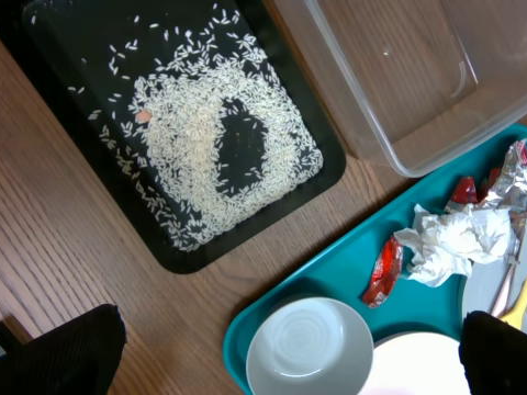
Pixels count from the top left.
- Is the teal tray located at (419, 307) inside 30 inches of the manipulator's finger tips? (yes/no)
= Yes
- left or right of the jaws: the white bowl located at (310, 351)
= right
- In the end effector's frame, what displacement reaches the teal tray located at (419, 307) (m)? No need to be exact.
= right 0.14, down 0.21, forward 0.23
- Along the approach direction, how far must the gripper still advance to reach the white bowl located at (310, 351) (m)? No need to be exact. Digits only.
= 0.19
